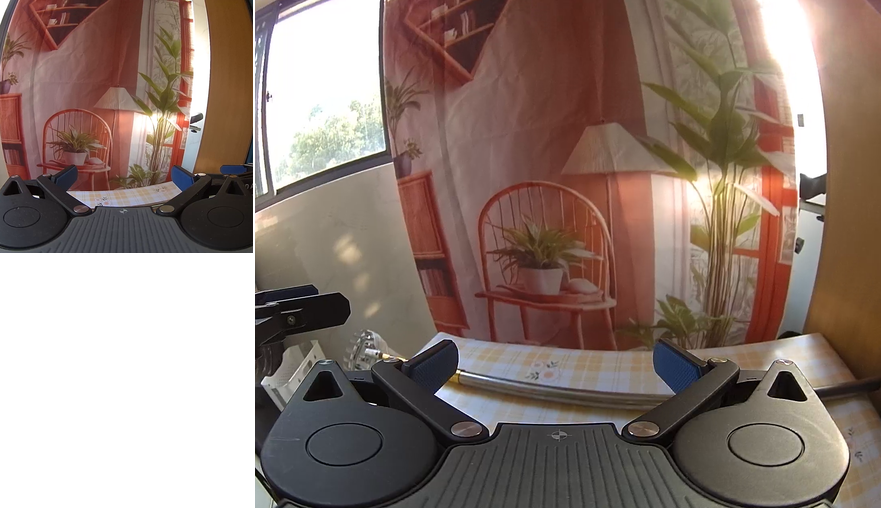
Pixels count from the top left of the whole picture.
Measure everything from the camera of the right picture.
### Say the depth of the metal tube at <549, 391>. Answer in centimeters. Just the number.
45.3

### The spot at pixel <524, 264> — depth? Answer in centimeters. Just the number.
90.0

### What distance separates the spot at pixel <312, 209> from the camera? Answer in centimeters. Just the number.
98.9

